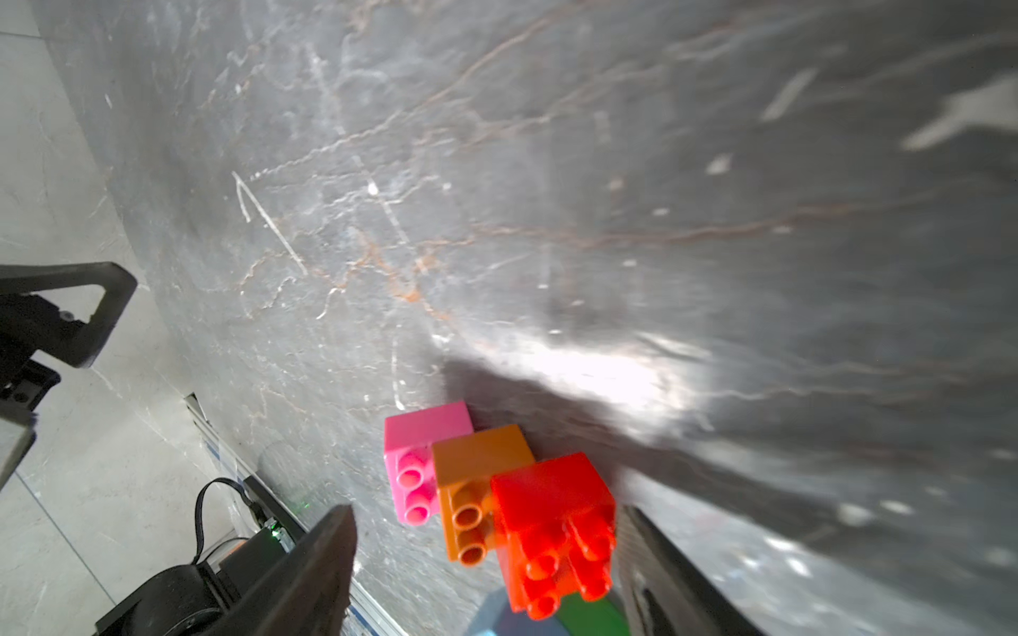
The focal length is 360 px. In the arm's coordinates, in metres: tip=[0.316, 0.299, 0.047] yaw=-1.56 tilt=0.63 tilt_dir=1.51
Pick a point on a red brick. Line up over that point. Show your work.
Red brick: at (551, 495)
Spot straight below the gripper: (509, 500)
Offset right in the image ≈ 0.009 m
Offset up in the image ≈ 0.002 m
Image right, in the arm's axes = (cos(yaw), sin(yaw)) = (cos(-1.56), sin(-1.56)) = (0.011, -1.000)
Image up, in the arm's axes = (-sin(yaw), cos(yaw)) = (1.000, 0.011)
Move = offset right × image right + offset up × image up = 0.009 × (0.011, -1.000) + 0.002 × (1.000, 0.011) = (0.002, -0.009) m
Goal = tip + move = (0.316, 0.299) + (0.002, -0.009) = (0.318, 0.290) m
Length of the move = √(0.002² + (-0.009)²) = 0.009 m
Lined up before the move (within 0.02 m)? 0.009 < 0.02, so yes
